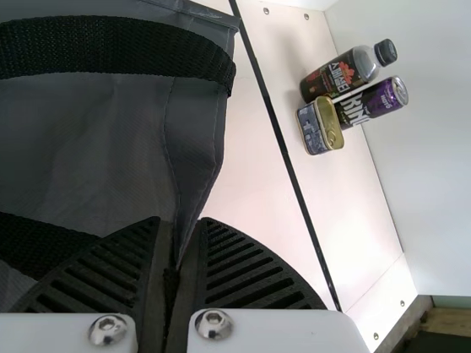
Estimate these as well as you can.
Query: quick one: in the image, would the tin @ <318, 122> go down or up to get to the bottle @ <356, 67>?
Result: up
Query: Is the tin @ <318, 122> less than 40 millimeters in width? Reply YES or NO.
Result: NO
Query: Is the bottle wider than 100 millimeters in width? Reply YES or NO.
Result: NO
